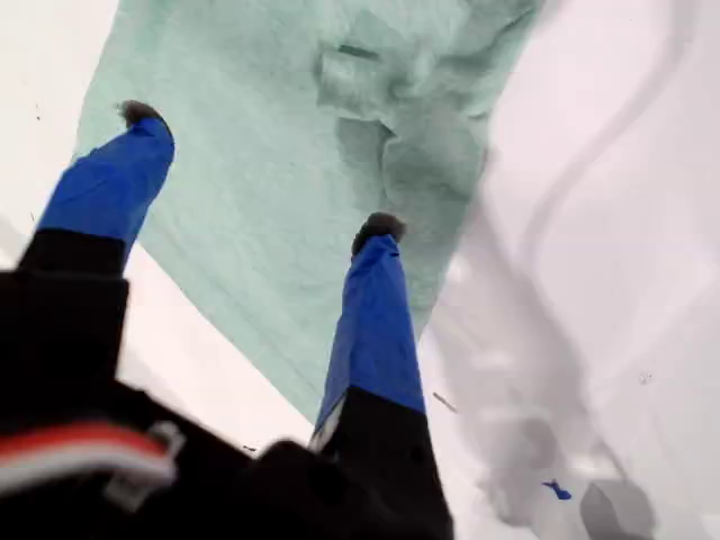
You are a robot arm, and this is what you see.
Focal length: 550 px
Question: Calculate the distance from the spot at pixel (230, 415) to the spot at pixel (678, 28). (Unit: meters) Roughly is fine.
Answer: 0.34

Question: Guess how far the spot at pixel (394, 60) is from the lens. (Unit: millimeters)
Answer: 240

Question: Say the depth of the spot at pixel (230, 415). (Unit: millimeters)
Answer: 390

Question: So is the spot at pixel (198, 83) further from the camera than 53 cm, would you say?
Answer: No

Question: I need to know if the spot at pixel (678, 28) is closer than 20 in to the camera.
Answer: Yes

